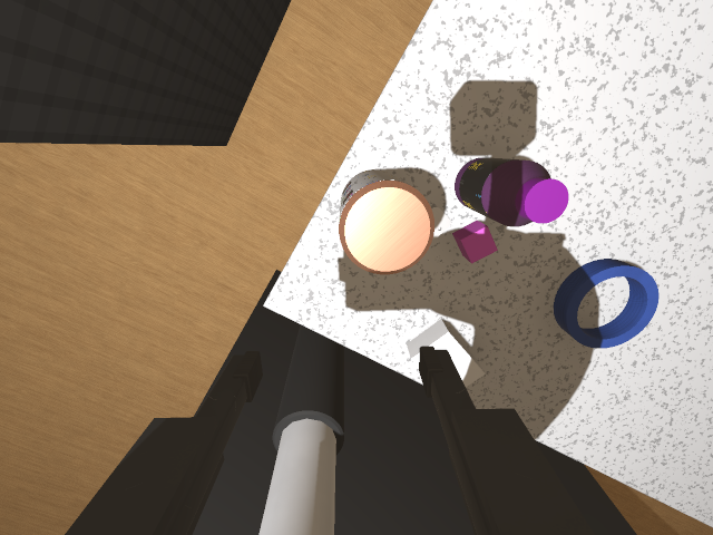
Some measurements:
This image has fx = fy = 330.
Robot, how far up or down in your own frame do you need to shift to line up with the can? Reply in plain English.
Jog 5.6 cm up.

Left or right: where is the box at pixel [456, 350] relative to the jaws? Reply in plain English.
Confirmed: right.

How far should you strafe to line up with the cube at pixel [475, 241]? Reply in plain English.
12.6 cm right, approximately.

Exercise: find the lateral displacement from the fingertips to the bottle. Reply in plain English.
It's 12.1 cm right.

How far the fingers are from the roll of tape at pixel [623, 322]? Reply in plain English.
About 38.2 cm.

Which is closer to the manipulator's fingertips, the spot at [459, 95] or the spot at [555, 31]? Reply in plain English.
Pretty sure it's the spot at [459, 95].

Where do I need to move, side to side and up and down, to be pointing at the spot at [641, 2]? Reply in plain English.
The move is 25.6 cm right and 22.5 cm up.

